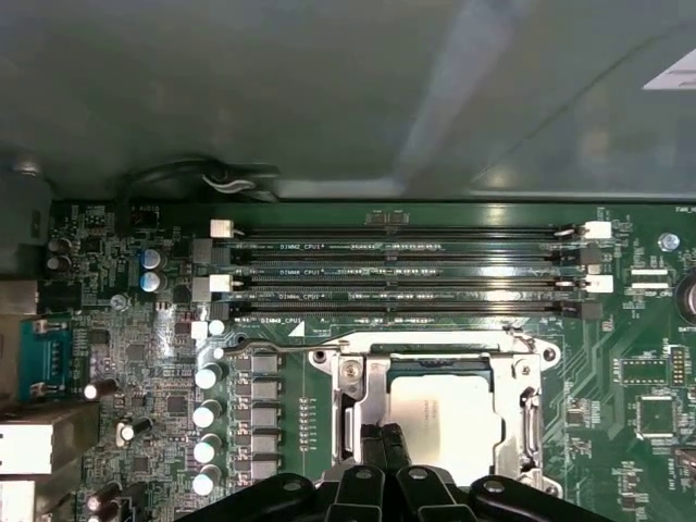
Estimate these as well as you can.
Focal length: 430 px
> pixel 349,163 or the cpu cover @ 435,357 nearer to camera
Pixel 349,163.
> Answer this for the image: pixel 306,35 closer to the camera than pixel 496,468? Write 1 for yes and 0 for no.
1
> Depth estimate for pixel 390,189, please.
17.2 cm.
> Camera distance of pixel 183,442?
17.3 cm.
